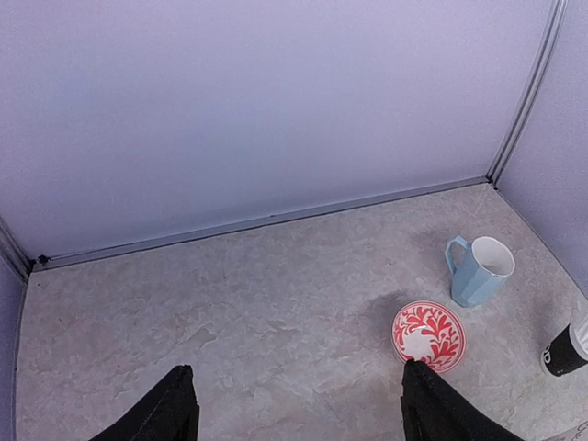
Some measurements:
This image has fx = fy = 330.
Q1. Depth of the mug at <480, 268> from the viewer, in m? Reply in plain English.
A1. The z-distance from the camera to the mug at <480, 268> is 0.431 meters.

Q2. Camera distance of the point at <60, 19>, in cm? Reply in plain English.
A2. From the lens, the point at <60, 19> is about 28.2 centimeters away.

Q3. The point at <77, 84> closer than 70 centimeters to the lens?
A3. yep

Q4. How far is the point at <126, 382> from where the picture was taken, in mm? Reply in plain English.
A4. The point at <126, 382> appears at a camera distance of 376 millimeters.

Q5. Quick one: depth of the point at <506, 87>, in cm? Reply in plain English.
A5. The point at <506, 87> is at a depth of 61.5 centimeters.

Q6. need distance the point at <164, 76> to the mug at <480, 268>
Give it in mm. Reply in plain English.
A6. A string stretched from the point at <164, 76> to the mug at <480, 268> would measure 537 millimeters.

